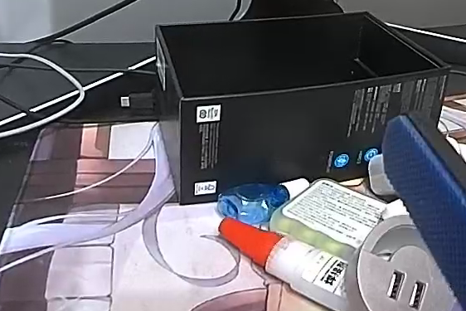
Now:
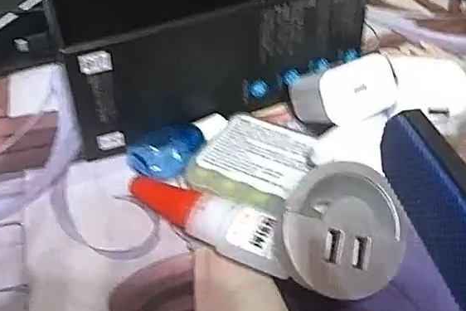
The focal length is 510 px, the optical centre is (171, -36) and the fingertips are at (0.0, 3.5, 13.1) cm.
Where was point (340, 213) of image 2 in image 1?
[403, 259]
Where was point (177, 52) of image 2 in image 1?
[272, 118]
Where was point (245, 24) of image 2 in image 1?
[337, 99]
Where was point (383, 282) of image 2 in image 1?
out of view
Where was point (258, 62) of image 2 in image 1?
[344, 136]
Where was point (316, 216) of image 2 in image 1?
[382, 260]
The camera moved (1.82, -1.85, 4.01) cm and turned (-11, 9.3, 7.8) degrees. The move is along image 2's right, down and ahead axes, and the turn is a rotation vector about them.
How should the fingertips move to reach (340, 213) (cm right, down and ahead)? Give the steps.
In image 1: (403, 259)
Lens distortion: too large to triangulate
Estimated depth ≈ 17.3 cm
Right of the camera ≈ 6.5 cm
Down from the camera ≈ 9.6 cm
From the fingertips = (right, down, depth) - fingertips = (6.5, 9.6, 17.3) - (0.0, 3.5, 13.1) = (6.5, 6.1, 4.2) cm
Between the fingers? no
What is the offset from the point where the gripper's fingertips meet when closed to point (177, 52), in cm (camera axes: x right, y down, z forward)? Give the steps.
In image 1: (272, 118)
Lens distortion: too large to triangulate
Estimated depth ≈ 24.7 cm
Right of the camera = (x - centre x) · depth / focal length = (177 - 171) · 24.7 / 510 = 0.3 cm
Down from the camera = (y - centre y) · depth / focal length = (52 - (-36)) · 24.7 / 510 = 4.3 cm
From the fingertips = (right, down, depth) - fingertips = (0.3, 4.3, 24.7) - (0.0, 3.5, 13.1) = (0.3, 0.8, 11.6) cm
Between the fingers? no
